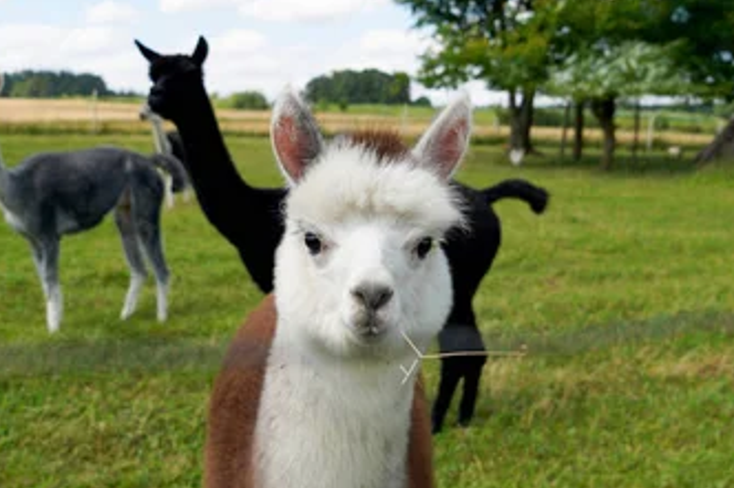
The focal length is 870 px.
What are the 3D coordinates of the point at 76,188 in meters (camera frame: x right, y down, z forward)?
(-1.65, -0.31, 4.94)

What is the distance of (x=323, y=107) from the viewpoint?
5.11 ft

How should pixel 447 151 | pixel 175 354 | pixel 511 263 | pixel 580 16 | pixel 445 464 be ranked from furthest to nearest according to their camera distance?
pixel 580 16 > pixel 511 263 > pixel 445 464 > pixel 447 151 > pixel 175 354

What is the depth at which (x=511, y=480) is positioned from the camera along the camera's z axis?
8.77 ft

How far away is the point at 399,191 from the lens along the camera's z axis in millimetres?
1267

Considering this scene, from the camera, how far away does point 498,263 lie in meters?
6.22

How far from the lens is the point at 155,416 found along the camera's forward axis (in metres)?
3.11

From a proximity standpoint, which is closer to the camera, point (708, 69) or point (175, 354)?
point (175, 354)

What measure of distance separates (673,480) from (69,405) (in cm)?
212

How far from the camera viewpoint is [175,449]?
9.37ft

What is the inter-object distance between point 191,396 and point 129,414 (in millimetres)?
291

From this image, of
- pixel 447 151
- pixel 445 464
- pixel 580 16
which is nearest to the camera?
pixel 447 151

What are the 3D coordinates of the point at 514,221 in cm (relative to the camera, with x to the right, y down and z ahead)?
(142, -21, 844)

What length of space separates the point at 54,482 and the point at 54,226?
2.52m

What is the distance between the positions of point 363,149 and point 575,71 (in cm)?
1558

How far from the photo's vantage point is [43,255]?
4638 millimetres

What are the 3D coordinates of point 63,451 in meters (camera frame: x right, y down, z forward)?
(-1.00, 0.68, 2.81)

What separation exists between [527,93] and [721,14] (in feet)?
11.7

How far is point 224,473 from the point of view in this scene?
1521 millimetres

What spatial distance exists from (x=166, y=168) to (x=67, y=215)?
0.73 meters

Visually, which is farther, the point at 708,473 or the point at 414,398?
the point at 708,473

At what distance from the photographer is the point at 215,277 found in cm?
589

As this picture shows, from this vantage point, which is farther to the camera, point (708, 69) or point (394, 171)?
point (708, 69)
